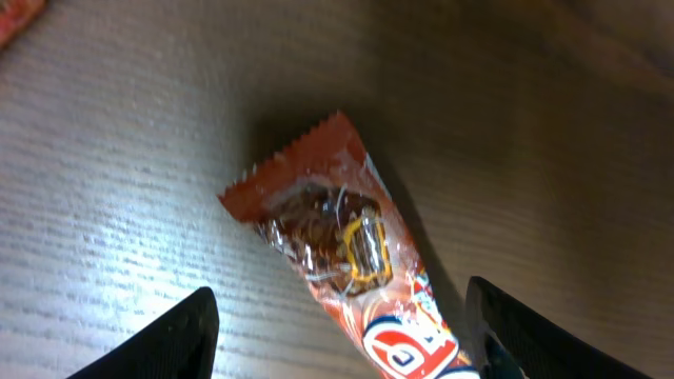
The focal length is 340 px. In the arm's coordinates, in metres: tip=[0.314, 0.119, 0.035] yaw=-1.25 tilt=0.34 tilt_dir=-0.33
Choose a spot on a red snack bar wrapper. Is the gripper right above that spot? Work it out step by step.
Red snack bar wrapper: at (312, 200)
Where the gripper would land: (316, 273)
Gap right in the image ≈ -0.002 m
Gap up in the image ≈ 0.027 m
Image right, in the arm's axes = (cos(yaw), sin(yaw)) = (cos(-1.25), sin(-1.25)) = (0.315, -0.949)
Image up, in the arm's axes = (-sin(yaw), cos(yaw)) = (0.949, 0.315)
Move = gap right * image right + gap up * image up = -0.002 * (0.315, -0.949) + 0.027 * (0.949, 0.315) = (0.025, 0.010) m
New position = tip + move = (0.314, 0.119) + (0.025, 0.010) = (0.339, 0.129) m
Length of the move = sqrt(0.025^2 + 0.010^2) = 0.027 m
Lined up (within 0.02 m)? 0.027 >= 0.02, so no
